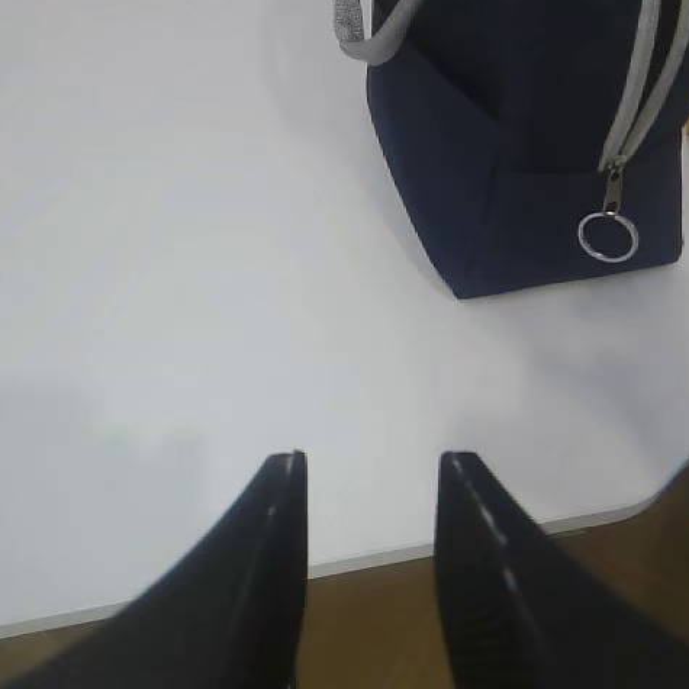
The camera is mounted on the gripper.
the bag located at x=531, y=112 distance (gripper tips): 9.7in.
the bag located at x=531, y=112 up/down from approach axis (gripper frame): Up: 1.8in.
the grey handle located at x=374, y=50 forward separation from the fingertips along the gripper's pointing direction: 11.9in.
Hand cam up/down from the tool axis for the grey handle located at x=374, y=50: Up.
